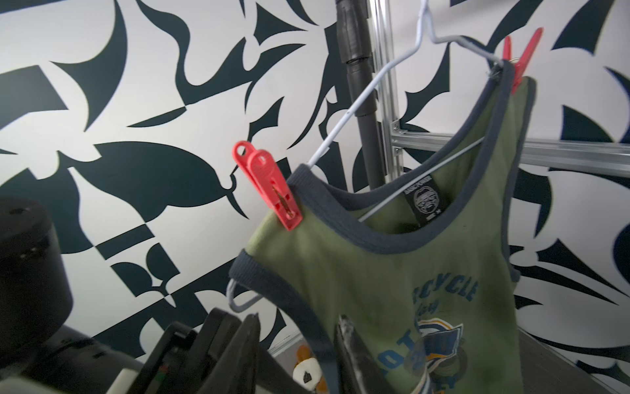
Q: Out of the point at (291, 13) and the point at (494, 328), which is closer in?
A: The point at (494, 328).
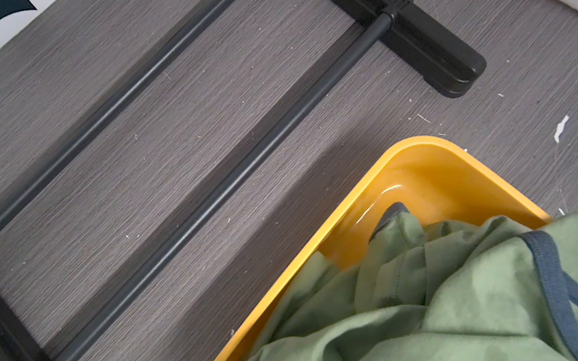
Q: Out of the point at (400, 338) and the point at (5, 177), which is closer in?
A: The point at (400, 338).
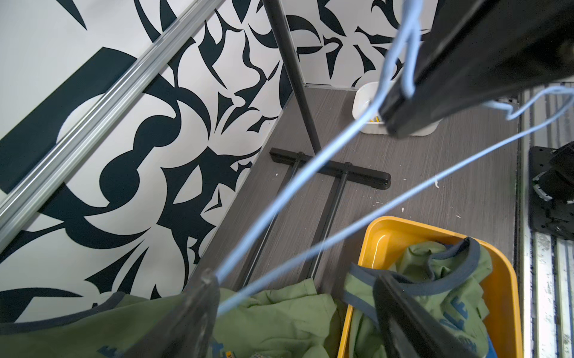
Q: Out of the point at (313, 214) and the point at (170, 30), which is closer in?
A: The point at (170, 30).
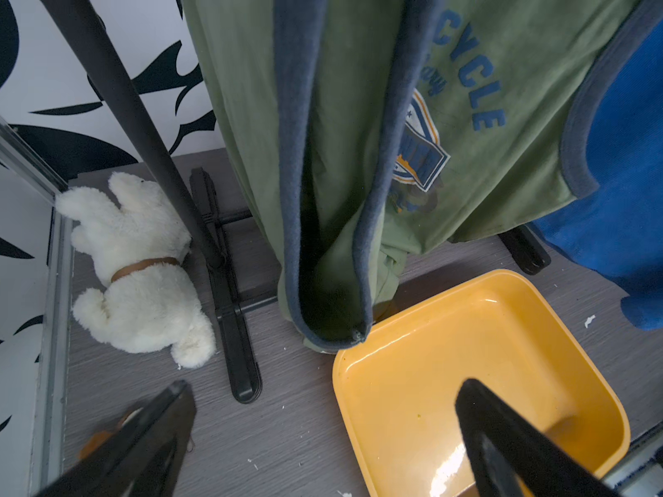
Q: Out of the point at (62, 179) and the point at (258, 340), which is closer in?
A: The point at (258, 340).
